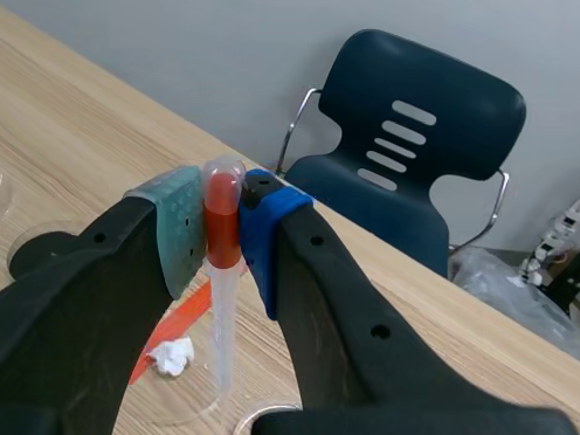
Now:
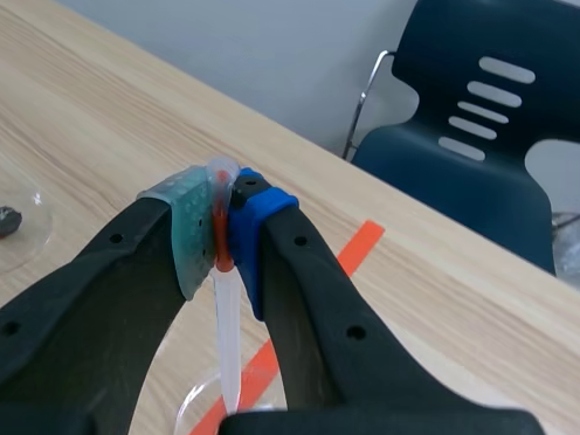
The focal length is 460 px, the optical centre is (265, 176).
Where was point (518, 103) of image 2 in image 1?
[423, 141]
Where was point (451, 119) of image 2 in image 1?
[369, 153]
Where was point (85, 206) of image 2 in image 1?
[43, 188]
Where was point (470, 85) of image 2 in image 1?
[384, 124]
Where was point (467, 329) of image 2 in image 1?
hidden
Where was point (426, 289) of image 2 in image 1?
hidden
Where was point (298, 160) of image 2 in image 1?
hidden
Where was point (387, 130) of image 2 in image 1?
[313, 159]
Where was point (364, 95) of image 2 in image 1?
[292, 125]
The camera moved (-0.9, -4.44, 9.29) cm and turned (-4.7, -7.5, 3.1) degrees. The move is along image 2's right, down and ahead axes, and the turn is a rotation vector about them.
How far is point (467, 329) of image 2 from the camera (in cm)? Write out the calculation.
Same point in image 1: hidden, so can't triangulate
Estimated depth ≈ 36.9 cm
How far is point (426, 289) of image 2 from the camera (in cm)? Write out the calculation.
Same point in image 1: hidden, so can't triangulate
Estimated depth ≈ 39.2 cm
